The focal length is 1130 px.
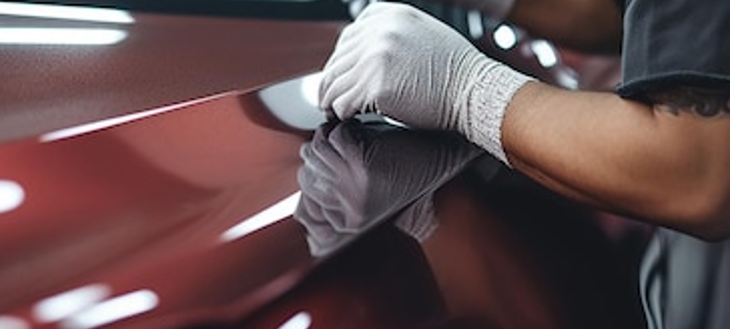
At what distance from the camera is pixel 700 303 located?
1540mm

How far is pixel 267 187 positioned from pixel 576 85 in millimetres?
721

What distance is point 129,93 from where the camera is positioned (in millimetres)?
1024

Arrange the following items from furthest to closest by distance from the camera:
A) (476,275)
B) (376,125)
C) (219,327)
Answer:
1. (376,125)
2. (476,275)
3. (219,327)

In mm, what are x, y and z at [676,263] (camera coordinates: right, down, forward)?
(392, 125, 1413)

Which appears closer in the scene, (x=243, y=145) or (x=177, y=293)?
(x=177, y=293)

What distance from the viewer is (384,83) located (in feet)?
3.64

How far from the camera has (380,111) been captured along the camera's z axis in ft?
3.75

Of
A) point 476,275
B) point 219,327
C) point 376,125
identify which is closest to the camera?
point 219,327

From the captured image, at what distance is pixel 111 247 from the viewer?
79 cm

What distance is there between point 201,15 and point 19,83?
0.35m

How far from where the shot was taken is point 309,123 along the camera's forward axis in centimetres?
108

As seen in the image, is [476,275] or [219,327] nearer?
[219,327]

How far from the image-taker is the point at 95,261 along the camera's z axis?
77 cm

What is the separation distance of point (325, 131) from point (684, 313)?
0.62m

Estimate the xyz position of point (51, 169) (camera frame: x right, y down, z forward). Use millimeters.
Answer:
(-236, 4, 861)

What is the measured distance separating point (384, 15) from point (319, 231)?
38 centimetres

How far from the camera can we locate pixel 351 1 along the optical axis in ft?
4.82

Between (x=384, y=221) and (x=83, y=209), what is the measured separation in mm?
237

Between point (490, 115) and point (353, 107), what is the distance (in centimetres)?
14

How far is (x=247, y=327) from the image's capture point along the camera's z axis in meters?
0.76

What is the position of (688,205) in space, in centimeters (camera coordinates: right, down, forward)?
(29, 4, 102)

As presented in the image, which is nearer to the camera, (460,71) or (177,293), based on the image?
(177,293)
